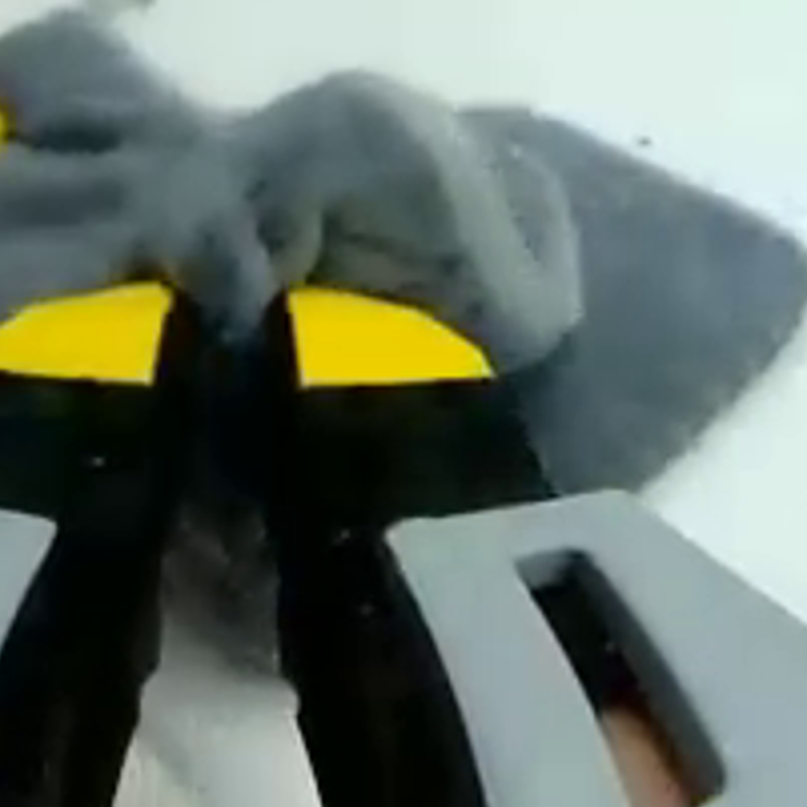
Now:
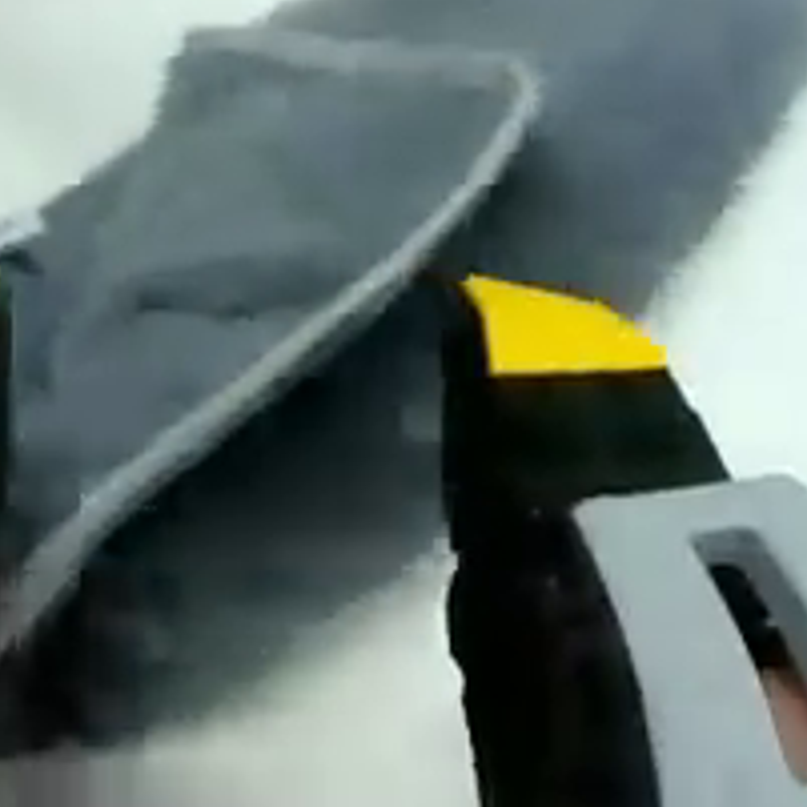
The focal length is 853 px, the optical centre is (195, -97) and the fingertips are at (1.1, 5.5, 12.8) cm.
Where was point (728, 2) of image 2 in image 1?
[707, 265]
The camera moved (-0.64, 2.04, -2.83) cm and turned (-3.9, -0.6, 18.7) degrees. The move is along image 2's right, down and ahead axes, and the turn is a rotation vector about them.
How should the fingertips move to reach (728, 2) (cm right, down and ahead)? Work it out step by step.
In image 1: (707, 265)
Lens distortion: too large to triangulate
Depth ≈ 22.8 cm
Right of the camera ≈ 16.7 cm
Down from the camera ≈ 3.1 cm
Offset = (right, down, depth) - fingertips = (16.7, 3.1, 22.8) - (1.1, 5.5, 12.8) = (15.6, -2.4, 10.0) cm
Between the fingers? no
